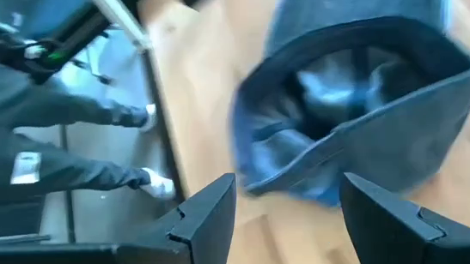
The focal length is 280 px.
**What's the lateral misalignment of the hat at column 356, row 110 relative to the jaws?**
The left/right gap between the gripper fingers and the hat at column 356, row 110 measures 7.4cm right.

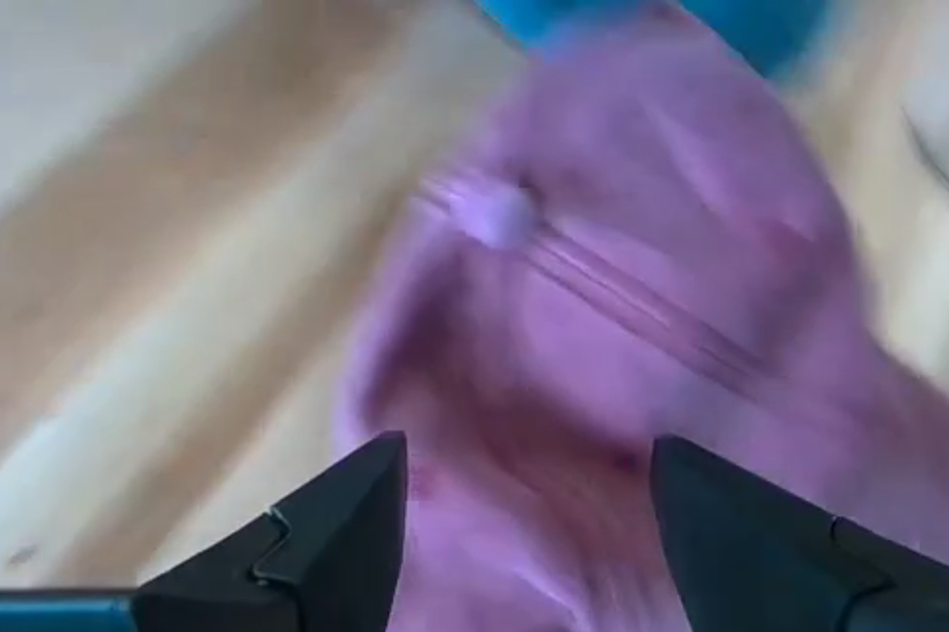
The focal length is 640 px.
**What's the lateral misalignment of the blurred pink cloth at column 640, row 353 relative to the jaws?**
The left/right gap between the gripper fingers and the blurred pink cloth at column 640, row 353 measures 2.9cm right.

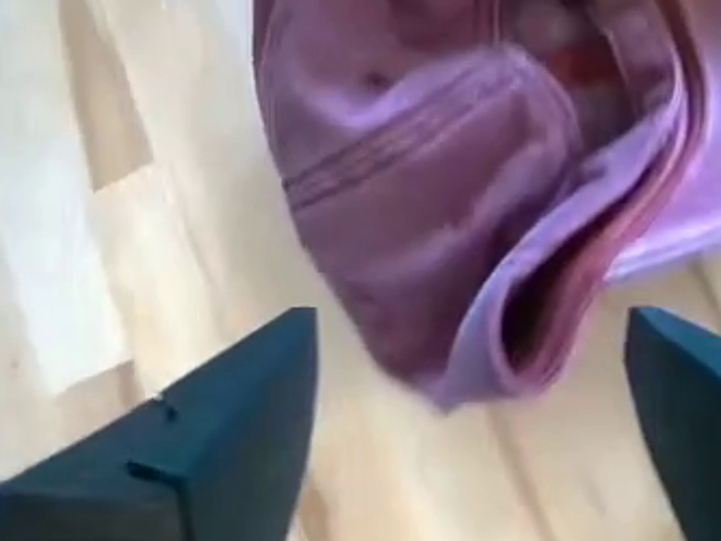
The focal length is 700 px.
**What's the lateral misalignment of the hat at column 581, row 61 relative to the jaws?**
The left/right gap between the gripper fingers and the hat at column 581, row 61 measures 3.5cm right.

